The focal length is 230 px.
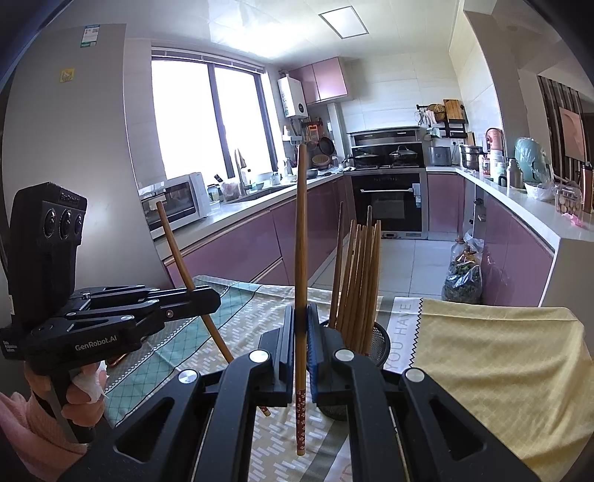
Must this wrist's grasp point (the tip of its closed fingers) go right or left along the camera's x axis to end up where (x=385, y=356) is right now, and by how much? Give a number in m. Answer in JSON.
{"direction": "right", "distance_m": 0.077}

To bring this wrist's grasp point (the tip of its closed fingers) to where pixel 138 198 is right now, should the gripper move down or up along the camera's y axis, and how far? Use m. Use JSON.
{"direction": "up", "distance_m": 0.216}

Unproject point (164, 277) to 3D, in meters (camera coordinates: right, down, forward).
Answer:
(-0.440, 0.067, 0.658)

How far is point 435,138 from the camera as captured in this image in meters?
2.017

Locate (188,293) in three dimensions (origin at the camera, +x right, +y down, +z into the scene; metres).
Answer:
(-0.073, 0.024, 0.138)

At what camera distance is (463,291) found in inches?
40.71

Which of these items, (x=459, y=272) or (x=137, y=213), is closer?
(x=137, y=213)

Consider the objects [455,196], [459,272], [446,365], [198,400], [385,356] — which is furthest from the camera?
[455,196]

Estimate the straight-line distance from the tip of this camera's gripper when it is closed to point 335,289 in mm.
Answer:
116

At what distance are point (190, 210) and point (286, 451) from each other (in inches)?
41.83

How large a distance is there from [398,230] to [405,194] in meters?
0.404

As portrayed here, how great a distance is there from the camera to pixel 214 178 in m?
1.681

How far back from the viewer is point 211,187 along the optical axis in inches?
61.51

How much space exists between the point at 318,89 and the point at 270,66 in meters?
0.652

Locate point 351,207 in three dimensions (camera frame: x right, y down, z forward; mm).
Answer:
(589, -546, 2432)

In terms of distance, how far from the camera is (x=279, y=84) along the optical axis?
6.764ft

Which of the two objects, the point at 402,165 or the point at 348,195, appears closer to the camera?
the point at 402,165

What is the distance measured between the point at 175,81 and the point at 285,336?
2017mm

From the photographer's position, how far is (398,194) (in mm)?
2127

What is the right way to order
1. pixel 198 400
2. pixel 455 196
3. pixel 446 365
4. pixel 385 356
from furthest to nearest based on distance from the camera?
1. pixel 455 196
2. pixel 446 365
3. pixel 385 356
4. pixel 198 400

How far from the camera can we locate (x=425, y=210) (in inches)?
80.82

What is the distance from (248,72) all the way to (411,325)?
2662 millimetres

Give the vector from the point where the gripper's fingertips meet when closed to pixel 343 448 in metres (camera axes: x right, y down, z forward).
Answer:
(0.047, 0.164, 0.042)

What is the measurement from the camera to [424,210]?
2057mm

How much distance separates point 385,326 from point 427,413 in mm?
307

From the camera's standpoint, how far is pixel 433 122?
192.4cm

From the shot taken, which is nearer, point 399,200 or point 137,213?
point 137,213
